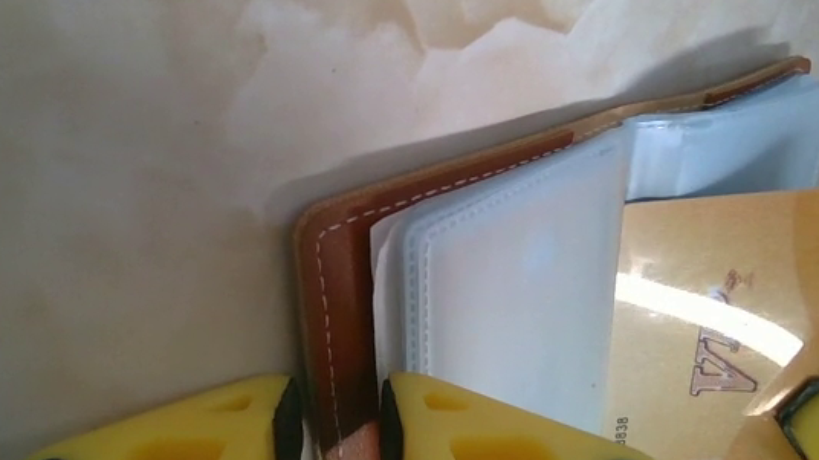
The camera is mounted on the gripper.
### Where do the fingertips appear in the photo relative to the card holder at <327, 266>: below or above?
In the photo, the fingertips are below the card holder at <327, 266>.

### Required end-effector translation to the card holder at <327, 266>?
The card holder at <327, 266> is 0 inches to the left, 1 inch up and 0 inches back.

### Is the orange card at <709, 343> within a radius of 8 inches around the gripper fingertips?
yes

